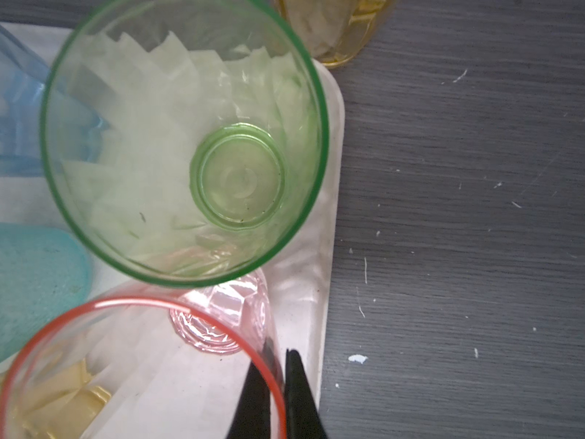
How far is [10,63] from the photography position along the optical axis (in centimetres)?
11.4

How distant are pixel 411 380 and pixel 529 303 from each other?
9.4 centimetres

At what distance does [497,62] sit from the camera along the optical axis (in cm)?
16.2

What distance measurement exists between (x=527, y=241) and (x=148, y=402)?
0.271 meters

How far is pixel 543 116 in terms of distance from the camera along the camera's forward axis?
16.3 cm

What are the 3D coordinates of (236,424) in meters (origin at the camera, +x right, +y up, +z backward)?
(-0.013, -0.045, -0.058)

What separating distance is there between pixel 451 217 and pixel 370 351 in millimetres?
101

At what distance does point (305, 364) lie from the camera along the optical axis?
0.160 metres

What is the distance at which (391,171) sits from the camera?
6.45 inches

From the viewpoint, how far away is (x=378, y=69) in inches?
6.36

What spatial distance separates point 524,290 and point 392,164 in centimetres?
12.1

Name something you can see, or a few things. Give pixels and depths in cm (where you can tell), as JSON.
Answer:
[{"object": "pink glass", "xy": [134, 365]}, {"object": "tray", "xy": [317, 288], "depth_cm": 15.9}]

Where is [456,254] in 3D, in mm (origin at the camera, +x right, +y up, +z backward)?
(111, -22, -166)

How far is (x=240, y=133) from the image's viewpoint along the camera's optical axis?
158mm

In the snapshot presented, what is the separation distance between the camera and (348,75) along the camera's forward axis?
0.530 ft
